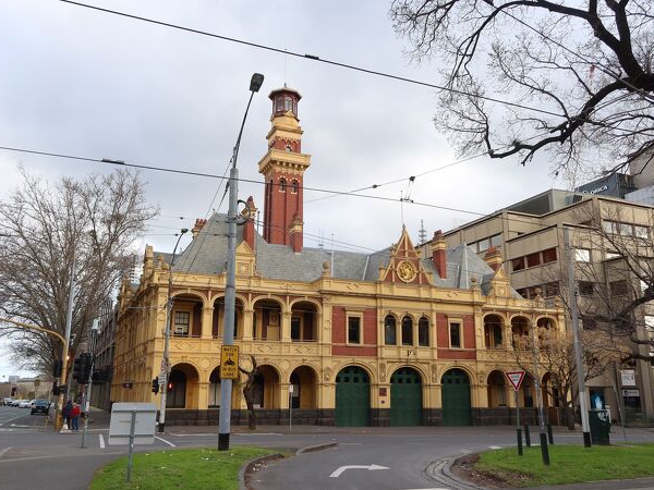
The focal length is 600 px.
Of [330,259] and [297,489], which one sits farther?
[330,259]

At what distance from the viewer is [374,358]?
42944 millimetres

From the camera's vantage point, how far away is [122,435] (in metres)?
11.5

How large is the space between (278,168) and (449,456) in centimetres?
3623

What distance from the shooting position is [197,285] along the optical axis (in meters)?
38.9

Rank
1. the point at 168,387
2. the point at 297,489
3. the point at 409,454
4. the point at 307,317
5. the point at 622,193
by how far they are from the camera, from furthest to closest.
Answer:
1. the point at 622,193
2. the point at 307,317
3. the point at 168,387
4. the point at 409,454
5. the point at 297,489

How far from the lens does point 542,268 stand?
52.4 m

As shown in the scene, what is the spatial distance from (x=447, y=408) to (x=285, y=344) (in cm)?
1380

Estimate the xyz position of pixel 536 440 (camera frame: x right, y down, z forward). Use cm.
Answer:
(1005, 937, 2878)

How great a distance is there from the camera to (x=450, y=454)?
2152 cm

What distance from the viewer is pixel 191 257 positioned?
136 feet

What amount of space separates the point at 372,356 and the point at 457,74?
110 feet

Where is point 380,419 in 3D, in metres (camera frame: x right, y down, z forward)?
(3.79, 12.30, 42.26)

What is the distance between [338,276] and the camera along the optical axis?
154ft

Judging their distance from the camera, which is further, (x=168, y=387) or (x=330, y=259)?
(x=330, y=259)

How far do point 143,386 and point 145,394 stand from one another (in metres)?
1.29

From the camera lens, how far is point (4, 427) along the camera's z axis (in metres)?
36.2

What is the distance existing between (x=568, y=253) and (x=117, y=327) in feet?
163

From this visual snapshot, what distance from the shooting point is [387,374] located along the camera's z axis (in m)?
43.0

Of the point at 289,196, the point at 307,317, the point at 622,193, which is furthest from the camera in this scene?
the point at 622,193

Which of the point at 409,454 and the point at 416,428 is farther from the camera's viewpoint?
the point at 416,428

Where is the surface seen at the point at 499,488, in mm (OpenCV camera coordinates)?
(4019, 5668, 13984)

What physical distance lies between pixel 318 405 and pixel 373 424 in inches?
172
